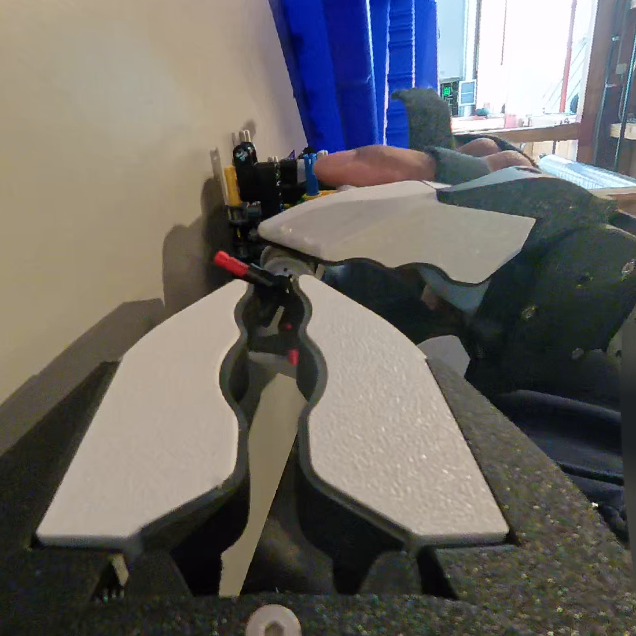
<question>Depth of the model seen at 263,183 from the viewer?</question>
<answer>17.6 centimeters.</answer>
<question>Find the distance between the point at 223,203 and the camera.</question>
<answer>19.3 centimeters.</answer>
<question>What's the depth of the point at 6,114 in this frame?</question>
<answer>8.5 centimeters.</answer>
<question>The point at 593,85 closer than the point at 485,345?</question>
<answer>No.</answer>
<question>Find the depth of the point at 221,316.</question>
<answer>10.7 centimeters.</answer>
